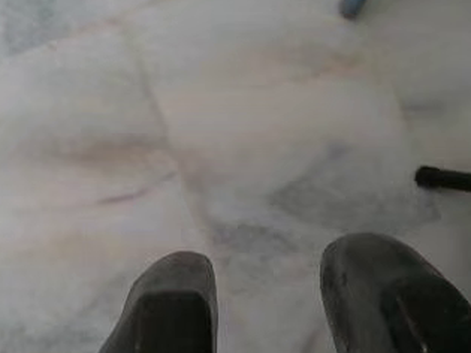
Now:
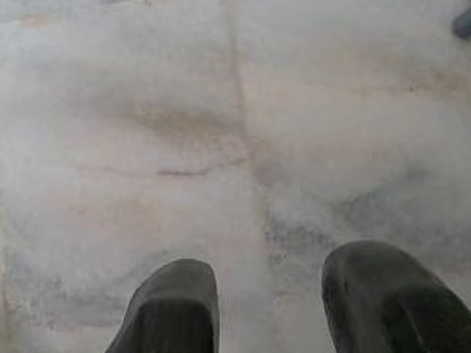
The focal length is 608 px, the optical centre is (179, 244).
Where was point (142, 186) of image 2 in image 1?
[83, 218]
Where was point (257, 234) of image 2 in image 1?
[203, 239]
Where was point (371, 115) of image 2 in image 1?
[284, 107]
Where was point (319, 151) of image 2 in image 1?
[243, 150]
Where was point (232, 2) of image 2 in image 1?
[131, 30]
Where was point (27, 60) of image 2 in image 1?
out of view
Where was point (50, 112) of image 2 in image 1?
out of view
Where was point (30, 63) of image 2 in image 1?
out of view
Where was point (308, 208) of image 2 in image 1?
[245, 205]
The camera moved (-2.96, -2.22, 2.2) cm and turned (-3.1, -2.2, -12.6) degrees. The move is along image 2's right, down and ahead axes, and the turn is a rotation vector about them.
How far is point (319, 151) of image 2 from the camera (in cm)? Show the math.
In image 1: (243, 150)
Lens distortion: small
Corrected for the turn = (243, 150) rotated by (3.1, 2.2, 12.6) degrees = (290, 135)
Parallax in x = 290 − 319 = -29 px
Pixels from centre = 290 − 179 = 111 px
Depth = (focal length × move right − pixels from centre × move ahead) / parallax = (608 × (-2.96) − 111 × 2.2) / (-29) = (-1799.68 − 244.2) / (-29) = -2043.88 / (-29) = 70.5 cm
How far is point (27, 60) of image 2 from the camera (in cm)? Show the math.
In image 1: out of view, so can't triangulate
Depth by eye ≈ 67.8 cm
